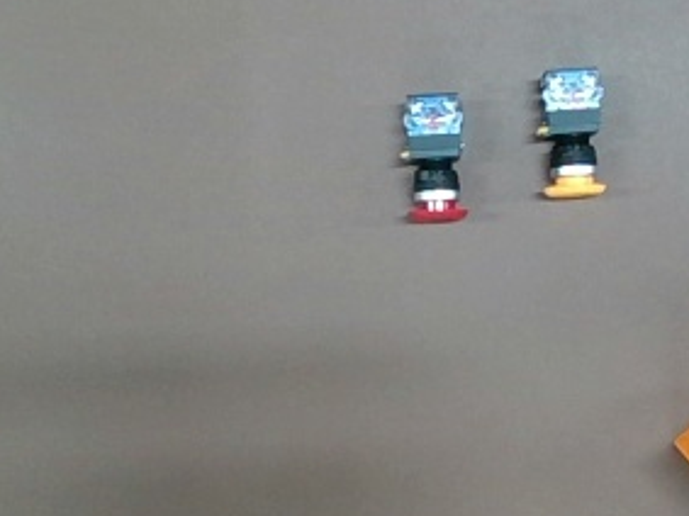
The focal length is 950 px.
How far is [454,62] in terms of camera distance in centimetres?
60.7

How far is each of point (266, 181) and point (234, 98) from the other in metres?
0.057

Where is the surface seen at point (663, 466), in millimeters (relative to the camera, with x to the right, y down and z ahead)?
(214, 140, 609)

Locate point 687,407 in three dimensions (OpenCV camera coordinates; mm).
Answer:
(228, 99, 604)

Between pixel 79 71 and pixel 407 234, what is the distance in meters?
0.238

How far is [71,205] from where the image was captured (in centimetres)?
64.4

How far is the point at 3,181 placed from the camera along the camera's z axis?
648 mm

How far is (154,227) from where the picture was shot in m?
0.638

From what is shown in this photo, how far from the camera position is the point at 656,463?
0.609 m

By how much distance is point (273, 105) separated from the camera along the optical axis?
2.044 ft

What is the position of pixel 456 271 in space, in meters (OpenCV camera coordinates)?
(0.074, 0.009, 0.617)

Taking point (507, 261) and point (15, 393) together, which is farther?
point (15, 393)

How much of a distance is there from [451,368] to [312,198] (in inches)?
5.70

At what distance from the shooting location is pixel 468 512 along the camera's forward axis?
2.059 feet

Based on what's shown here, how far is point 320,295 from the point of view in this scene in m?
0.629

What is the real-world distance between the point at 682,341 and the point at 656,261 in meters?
0.056

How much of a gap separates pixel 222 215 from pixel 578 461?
28.8 centimetres

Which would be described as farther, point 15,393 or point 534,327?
point 15,393

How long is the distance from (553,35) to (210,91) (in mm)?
223

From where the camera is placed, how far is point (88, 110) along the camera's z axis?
25.12 inches

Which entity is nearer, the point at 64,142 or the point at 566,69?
the point at 566,69
